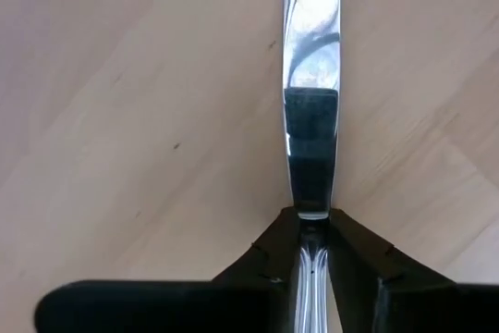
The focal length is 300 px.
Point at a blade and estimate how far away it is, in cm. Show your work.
Location: (311, 15)
Edges: (284, 110), (337, 110)
Size in pixels = 337 - 284 = 53 px
True size ≈ 1.8 cm
Depth = focal length × true size / size in pixels = 300 × 1.8 / 53 = 10.2 cm
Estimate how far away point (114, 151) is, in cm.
9.9
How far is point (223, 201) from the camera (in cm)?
10.3
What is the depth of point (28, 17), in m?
0.09
